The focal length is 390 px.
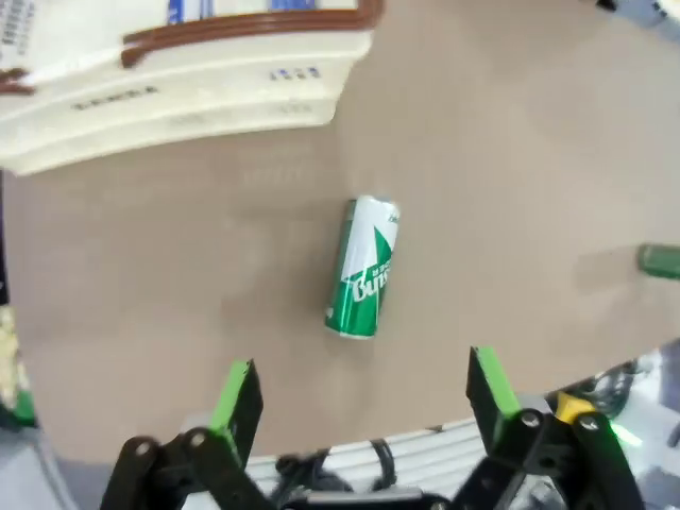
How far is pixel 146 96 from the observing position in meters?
0.237

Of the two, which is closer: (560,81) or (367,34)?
(367,34)

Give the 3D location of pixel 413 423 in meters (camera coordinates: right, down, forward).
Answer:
(0.085, 0.190, 0.419)

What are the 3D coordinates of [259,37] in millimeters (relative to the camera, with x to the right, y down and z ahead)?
(-47, -129, 194)

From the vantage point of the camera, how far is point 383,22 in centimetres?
39.6

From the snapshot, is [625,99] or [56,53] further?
[625,99]

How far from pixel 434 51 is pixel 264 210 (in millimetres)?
278

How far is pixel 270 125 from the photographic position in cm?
36.6

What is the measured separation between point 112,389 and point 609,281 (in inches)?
25.96

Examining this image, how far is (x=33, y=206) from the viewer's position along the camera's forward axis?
13.48 inches

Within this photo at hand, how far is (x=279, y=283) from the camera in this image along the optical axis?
39.1 cm

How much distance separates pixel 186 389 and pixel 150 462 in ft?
1.080

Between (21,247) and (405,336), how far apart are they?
46.3 centimetres

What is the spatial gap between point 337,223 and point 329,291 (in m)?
0.071

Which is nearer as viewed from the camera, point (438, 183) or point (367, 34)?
point (367, 34)

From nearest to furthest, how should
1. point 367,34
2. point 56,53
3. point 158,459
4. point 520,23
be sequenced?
point 158,459
point 367,34
point 56,53
point 520,23

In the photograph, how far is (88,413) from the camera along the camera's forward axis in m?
0.361

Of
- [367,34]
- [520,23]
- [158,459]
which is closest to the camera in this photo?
[158,459]

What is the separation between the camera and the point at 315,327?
15.64 inches

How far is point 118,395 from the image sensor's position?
0.367m

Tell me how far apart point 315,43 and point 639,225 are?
0.546 meters

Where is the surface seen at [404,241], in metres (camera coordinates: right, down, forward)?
(0.068, -0.021, 0.409)

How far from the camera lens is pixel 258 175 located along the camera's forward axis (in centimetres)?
38.3
